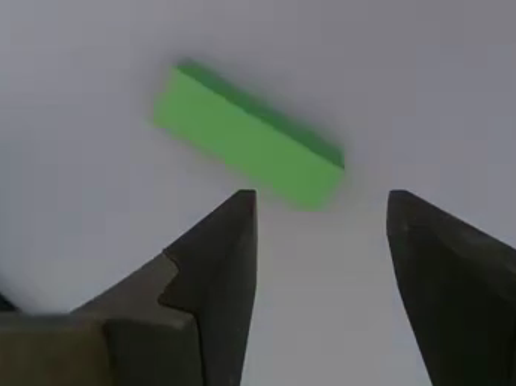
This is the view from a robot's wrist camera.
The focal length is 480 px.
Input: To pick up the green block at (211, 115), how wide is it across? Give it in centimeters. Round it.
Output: ~3 cm.
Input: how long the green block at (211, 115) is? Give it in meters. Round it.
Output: ~0.07 m.
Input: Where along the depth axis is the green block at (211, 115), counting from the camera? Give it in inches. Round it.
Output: ~7 in.
